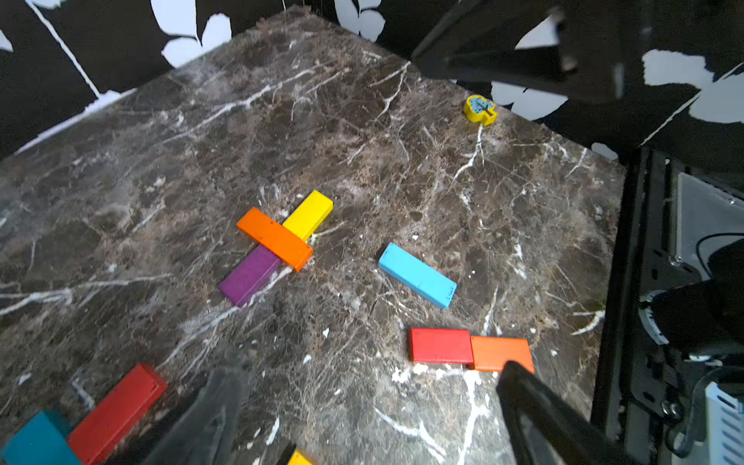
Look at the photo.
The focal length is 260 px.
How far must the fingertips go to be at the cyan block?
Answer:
20.4 cm
